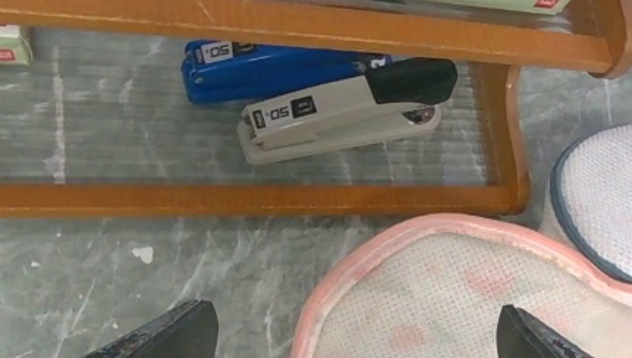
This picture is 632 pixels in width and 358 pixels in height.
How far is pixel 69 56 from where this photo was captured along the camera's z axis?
17.91 inches

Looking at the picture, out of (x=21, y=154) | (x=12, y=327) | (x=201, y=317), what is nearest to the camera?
(x=201, y=317)

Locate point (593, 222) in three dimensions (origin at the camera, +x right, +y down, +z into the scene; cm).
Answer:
(16.9, 2.6, 36.9)

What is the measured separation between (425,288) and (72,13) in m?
0.22

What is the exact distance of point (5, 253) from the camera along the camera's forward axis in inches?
15.72

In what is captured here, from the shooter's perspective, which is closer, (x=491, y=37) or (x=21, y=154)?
(x=491, y=37)

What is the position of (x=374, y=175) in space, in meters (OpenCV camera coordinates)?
(0.045, -0.002, 0.472)

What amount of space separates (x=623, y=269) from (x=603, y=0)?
15.8 cm

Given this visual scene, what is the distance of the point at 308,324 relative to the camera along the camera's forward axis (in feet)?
1.18

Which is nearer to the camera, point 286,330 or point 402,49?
point 402,49

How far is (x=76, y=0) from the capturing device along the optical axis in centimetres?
29.4

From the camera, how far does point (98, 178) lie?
42.8cm

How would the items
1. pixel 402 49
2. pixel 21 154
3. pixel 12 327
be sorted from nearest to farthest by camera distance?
pixel 402 49 → pixel 12 327 → pixel 21 154

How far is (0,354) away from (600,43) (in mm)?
392

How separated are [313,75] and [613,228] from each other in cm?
21.4

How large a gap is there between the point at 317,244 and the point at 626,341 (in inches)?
8.35

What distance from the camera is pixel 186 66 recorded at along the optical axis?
43.9 centimetres

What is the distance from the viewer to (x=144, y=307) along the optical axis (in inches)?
15.89

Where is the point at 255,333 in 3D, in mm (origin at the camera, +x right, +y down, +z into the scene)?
(-39, 101, 412)

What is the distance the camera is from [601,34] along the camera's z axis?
1.203ft

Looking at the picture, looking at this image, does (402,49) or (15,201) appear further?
(15,201)

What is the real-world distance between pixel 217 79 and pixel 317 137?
74mm

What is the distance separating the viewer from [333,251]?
0.45m
